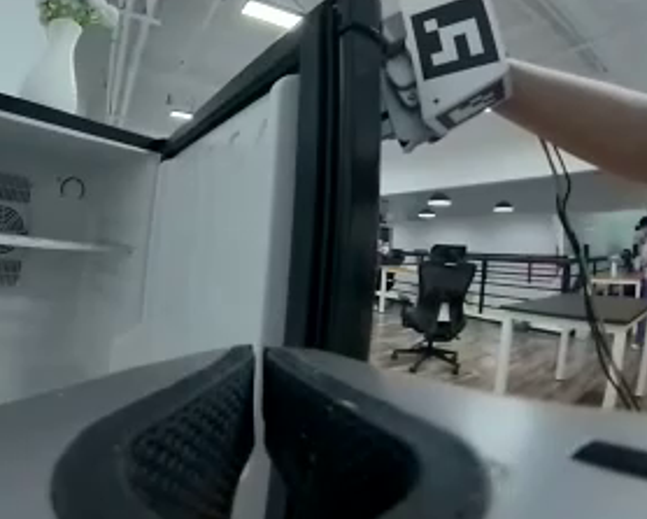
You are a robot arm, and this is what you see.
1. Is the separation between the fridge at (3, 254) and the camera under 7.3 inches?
no
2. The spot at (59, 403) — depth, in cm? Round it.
~7 centimeters
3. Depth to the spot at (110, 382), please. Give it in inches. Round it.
~3 inches
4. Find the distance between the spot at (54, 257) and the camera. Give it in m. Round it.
~0.52 meters
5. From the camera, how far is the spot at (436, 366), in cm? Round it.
~346 centimeters
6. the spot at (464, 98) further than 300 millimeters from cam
no
